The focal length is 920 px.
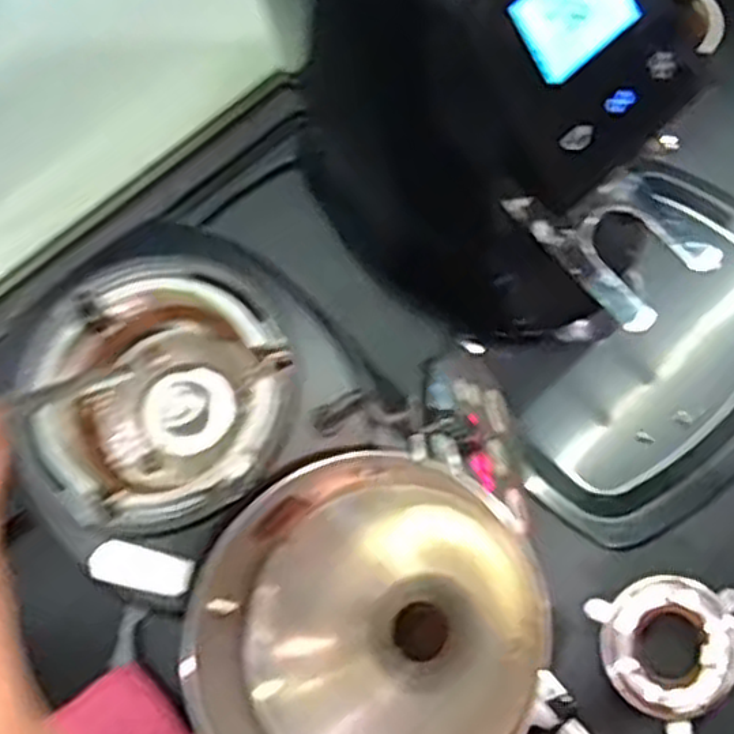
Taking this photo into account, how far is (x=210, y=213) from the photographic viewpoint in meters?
0.672

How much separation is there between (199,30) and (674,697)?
63.2 cm

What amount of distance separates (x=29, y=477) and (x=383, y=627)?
185 mm

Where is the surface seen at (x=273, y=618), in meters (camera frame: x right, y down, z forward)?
(-0.041, 0.117, 0.446)

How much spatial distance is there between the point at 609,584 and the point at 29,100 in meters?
0.595

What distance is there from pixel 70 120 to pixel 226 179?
0.205 meters

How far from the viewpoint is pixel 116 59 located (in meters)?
0.790

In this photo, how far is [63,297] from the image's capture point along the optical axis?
0.375m

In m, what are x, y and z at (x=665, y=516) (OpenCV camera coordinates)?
(0.188, 0.094, 0.561)

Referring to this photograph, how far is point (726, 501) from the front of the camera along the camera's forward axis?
56.5 cm

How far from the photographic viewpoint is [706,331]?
0.586 metres

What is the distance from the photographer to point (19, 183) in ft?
2.621

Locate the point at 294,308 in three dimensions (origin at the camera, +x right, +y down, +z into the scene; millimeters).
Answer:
(-26, -23, 354)

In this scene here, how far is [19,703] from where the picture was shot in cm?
19.7

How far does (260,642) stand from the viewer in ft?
1.439

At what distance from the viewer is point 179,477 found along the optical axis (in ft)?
1.233
